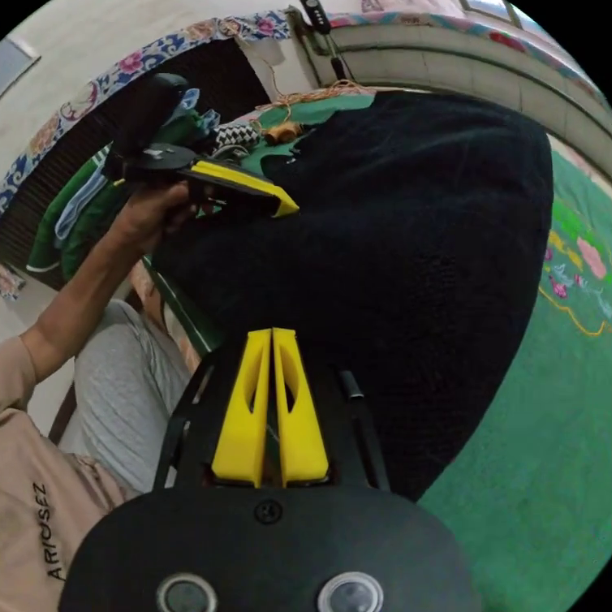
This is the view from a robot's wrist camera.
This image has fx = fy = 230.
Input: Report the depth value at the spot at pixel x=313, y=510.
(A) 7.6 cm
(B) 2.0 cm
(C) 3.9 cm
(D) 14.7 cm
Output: (C)
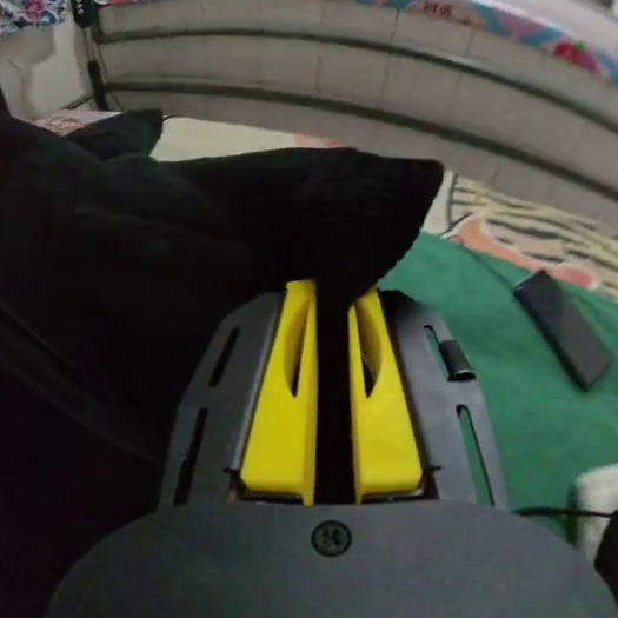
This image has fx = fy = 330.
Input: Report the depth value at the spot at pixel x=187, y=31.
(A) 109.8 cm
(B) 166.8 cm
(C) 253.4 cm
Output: (A)
